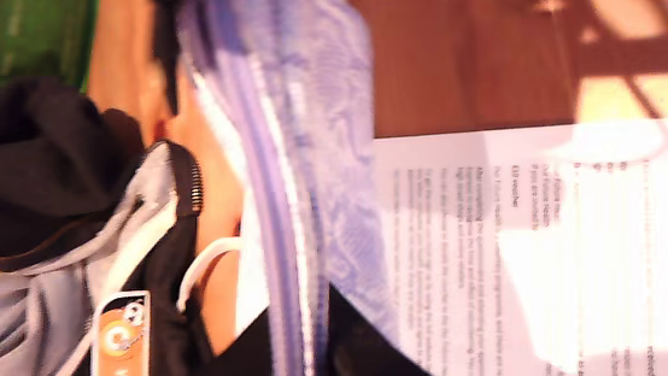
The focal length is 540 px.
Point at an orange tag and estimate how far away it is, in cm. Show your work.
Location: (122, 317)
Edges: (93, 347), (148, 348)
Size in the image = √((148 - 93)² + (348 - 347)²) = 55 px
Real size ≈ 3.6 cm
Depth = focal length × real size / size in the image = 540 × 3.6 / 55 = 35.3 cm
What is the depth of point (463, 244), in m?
0.264
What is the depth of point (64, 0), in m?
0.421
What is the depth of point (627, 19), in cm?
23.4
